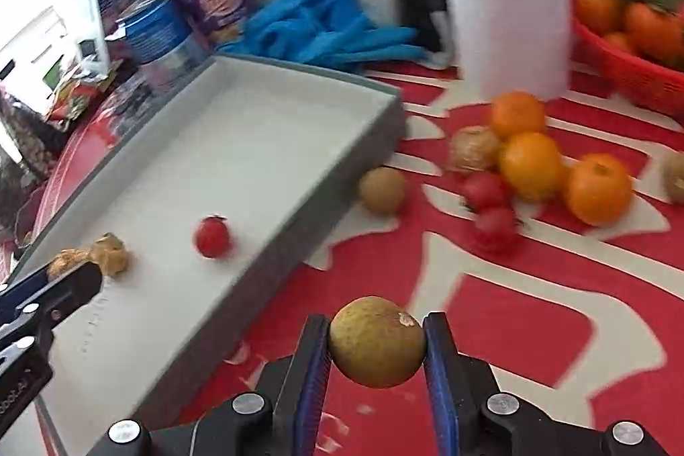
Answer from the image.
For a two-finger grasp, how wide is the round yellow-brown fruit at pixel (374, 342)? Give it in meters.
0.026 meters
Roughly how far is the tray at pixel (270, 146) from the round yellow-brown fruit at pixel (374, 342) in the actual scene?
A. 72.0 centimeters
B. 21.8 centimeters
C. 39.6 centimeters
B
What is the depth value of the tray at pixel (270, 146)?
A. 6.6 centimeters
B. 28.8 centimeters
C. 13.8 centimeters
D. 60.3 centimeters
B
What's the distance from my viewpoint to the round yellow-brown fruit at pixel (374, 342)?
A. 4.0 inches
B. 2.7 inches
A
